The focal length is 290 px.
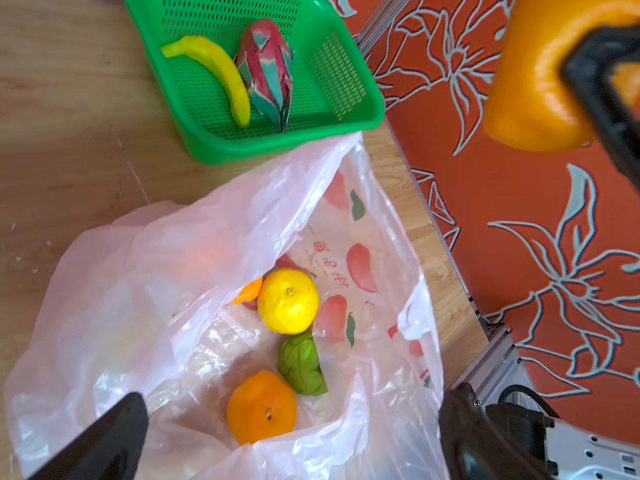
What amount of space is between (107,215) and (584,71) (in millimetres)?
397

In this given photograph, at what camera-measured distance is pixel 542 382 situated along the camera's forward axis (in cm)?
69.2

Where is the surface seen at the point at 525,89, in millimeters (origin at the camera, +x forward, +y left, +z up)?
(152, -97, 67)

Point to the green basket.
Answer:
(287,144)

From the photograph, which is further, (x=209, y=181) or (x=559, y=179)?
(x=559, y=179)

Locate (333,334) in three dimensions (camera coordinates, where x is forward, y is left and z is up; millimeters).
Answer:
(338, -14, -101)

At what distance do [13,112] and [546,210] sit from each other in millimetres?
834

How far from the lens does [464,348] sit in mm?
609

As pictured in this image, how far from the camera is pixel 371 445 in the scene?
27.2 centimetres

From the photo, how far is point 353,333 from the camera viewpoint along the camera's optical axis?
0.316 metres

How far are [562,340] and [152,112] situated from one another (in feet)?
2.747

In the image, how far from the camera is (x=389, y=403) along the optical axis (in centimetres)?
27.6

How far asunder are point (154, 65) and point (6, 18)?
0.669ft

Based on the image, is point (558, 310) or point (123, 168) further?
point (558, 310)

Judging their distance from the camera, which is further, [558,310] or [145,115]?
[558,310]

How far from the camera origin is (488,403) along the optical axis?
0.598 metres

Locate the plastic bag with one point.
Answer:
(145,313)

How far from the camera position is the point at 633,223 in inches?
21.21

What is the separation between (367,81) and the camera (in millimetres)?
533
